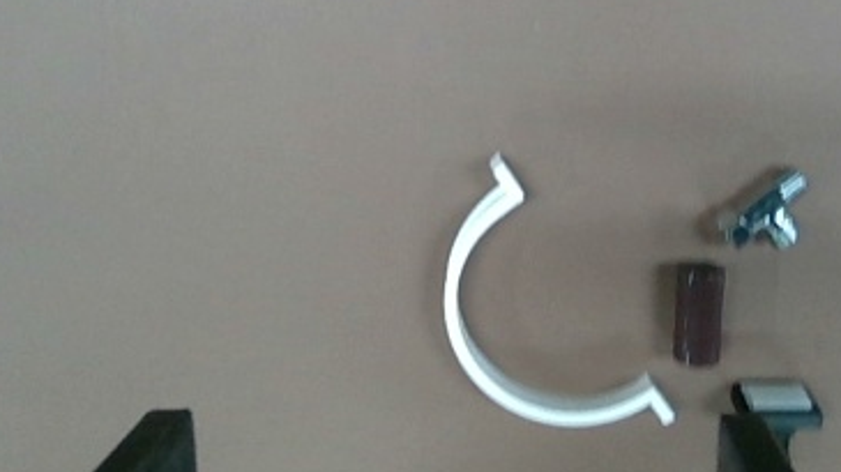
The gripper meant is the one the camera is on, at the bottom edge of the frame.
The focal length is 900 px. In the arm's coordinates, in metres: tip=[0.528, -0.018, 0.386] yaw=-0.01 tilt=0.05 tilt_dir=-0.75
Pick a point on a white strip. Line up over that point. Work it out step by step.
White strip: at (558, 410)
Where the gripper would land: (474, 153)
Offset right in the picture ≈ 0.049 m
Offset up in the picture ≈ -0.167 m
Picture right, in the arm's axes = (cos(yaw), sin(yaw)) = (cos(-0.01), sin(-0.01)) = (1.000, -0.010)
Picture up, in the arm's axes = (-sin(yaw), cos(yaw)) = (0.010, 1.000)
Move = offset right · picture right + offset up · picture up = 0.049 · (1.000, -0.010) + (-0.167) · (0.010, 1.000) = (0.047, -0.167) m
Goal = tip + move = (0.528, -0.018) + (0.047, -0.167) = (0.575, -0.185) m
Length of the move = √(0.047² + (-0.167)²) = 0.173 m
Lined up already (within 0.02 m)? 0.173 ≥ 0.02, so no
